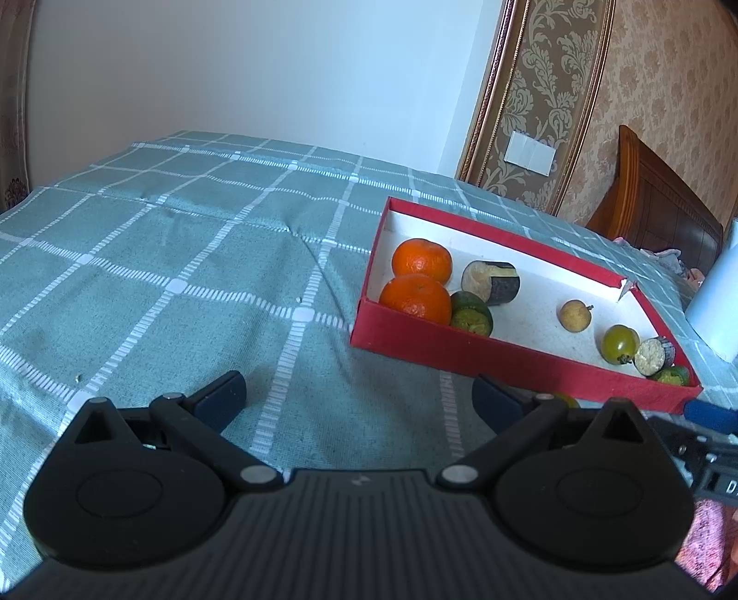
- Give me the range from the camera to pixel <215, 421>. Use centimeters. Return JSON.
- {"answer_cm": 10.7}
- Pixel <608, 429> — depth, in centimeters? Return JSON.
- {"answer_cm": 7.2}
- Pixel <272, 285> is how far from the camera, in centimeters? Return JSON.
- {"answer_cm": 22.6}
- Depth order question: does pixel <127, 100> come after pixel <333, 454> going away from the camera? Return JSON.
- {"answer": true}
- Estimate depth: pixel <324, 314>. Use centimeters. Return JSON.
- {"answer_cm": 21.3}
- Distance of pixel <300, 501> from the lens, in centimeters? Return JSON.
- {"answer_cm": 5.2}
